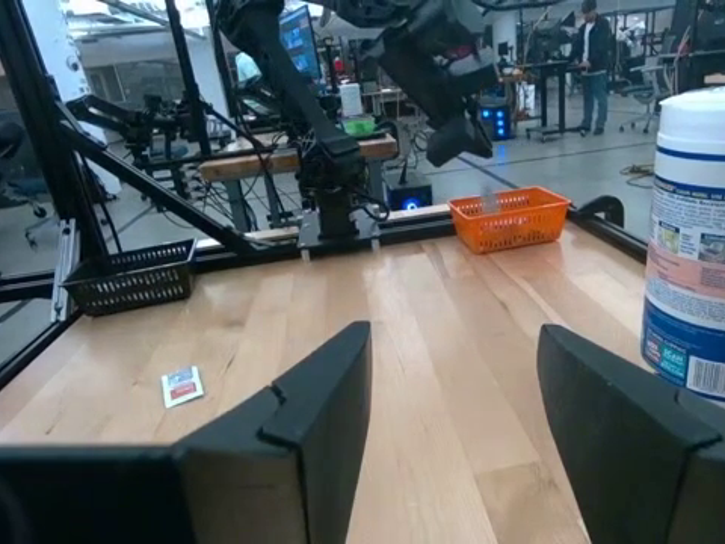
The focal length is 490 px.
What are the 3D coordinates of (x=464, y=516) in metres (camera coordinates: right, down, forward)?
(0.059, 0.141, 0.279)

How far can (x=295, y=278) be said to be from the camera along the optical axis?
2.242ft

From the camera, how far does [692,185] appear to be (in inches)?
10.97

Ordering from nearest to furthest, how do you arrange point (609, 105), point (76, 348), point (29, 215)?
point (76, 348) < point (29, 215) < point (609, 105)

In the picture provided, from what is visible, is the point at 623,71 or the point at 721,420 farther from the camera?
the point at 623,71

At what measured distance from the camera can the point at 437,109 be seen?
600 millimetres

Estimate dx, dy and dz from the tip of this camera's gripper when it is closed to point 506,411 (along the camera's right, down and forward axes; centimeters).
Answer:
(8.7, 8.5, 24.9)

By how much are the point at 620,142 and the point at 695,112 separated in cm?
407.0

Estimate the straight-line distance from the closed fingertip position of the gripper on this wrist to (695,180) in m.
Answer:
0.256

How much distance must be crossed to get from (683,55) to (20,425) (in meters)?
3.556

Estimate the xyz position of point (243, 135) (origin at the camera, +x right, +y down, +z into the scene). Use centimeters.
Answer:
(-41.3, -48.3, 178.3)

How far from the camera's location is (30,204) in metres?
3.972

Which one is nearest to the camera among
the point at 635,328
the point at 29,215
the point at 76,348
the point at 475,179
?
the point at 635,328

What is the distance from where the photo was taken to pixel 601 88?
4.056 m

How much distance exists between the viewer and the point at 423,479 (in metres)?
0.310

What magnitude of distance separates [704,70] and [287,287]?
3139 mm

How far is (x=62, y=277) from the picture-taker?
646mm

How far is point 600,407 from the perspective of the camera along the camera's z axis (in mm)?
74

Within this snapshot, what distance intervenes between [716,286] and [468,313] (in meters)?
0.250

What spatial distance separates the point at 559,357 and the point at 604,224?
0.646 metres

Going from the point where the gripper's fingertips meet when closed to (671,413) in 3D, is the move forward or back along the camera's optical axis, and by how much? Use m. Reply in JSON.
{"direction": "back", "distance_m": 0.045}

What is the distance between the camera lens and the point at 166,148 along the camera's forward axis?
81.66 inches

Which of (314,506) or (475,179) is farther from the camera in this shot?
(475,179)

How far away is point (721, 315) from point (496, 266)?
1.087 ft

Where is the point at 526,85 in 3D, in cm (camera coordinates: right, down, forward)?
(144.8, -164.4, 421.2)

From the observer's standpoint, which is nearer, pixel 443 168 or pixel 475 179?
pixel 475 179

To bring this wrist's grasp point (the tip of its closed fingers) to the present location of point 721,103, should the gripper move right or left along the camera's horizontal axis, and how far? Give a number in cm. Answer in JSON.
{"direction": "right", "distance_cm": 18.0}
